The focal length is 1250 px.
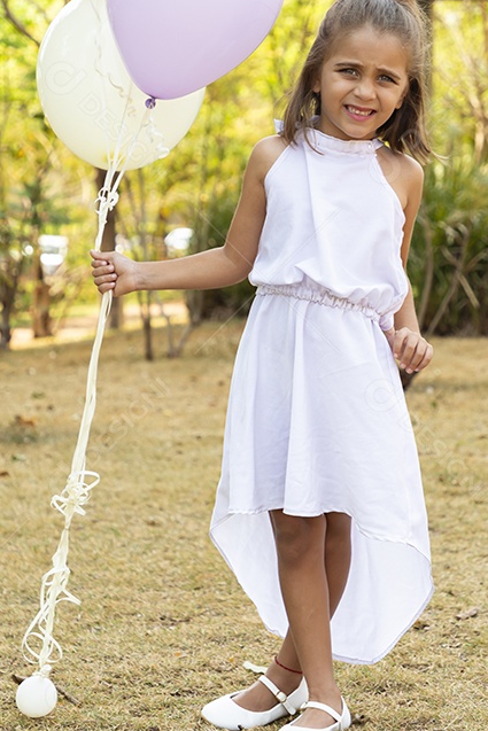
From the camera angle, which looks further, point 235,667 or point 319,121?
point 235,667

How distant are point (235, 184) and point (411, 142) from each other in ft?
26.0

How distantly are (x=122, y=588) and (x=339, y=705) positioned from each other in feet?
3.73

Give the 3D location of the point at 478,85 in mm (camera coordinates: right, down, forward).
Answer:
(2915, -3483, 15302)

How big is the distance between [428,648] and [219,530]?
0.69 metres

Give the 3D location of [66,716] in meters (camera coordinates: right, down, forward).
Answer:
(-0.36, 0.71, 2.60)

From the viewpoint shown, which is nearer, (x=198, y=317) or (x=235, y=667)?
(x=235, y=667)

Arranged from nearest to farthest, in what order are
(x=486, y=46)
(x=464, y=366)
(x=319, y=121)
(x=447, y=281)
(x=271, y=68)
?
(x=319, y=121), (x=464, y=366), (x=447, y=281), (x=271, y=68), (x=486, y=46)

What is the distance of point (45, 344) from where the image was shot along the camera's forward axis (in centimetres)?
1018

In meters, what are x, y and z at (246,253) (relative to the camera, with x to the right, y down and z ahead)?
(0.00, -0.22, 2.45)

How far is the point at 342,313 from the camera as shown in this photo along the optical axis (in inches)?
92.6

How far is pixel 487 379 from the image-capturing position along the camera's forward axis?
721cm

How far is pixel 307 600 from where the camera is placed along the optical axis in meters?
2.40

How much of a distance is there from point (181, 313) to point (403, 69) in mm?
9833

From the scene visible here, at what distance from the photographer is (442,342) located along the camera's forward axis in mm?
8883

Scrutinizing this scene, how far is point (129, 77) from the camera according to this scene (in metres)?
2.58

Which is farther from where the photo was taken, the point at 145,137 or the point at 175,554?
the point at 175,554

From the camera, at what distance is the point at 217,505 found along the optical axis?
8.26 feet

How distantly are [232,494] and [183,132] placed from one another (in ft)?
3.09

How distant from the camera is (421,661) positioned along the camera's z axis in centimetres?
291

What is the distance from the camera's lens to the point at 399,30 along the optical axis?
230cm

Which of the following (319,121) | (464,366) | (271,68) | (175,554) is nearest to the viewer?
(319,121)

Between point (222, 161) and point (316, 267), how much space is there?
8974 millimetres
